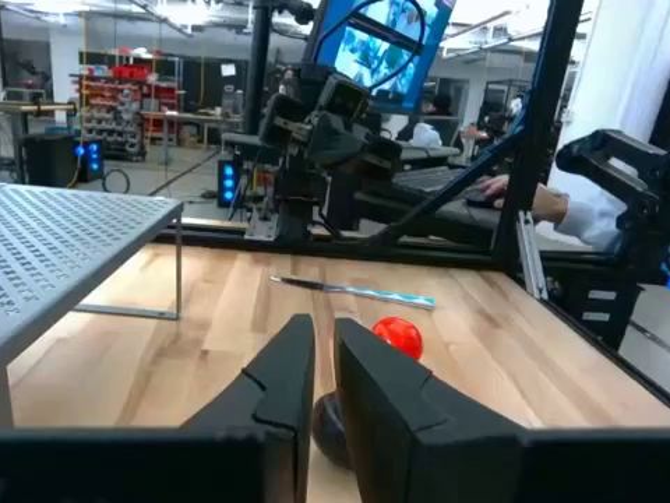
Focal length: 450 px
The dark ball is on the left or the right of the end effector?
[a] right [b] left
a

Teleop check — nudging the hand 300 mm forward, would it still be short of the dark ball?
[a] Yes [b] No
b

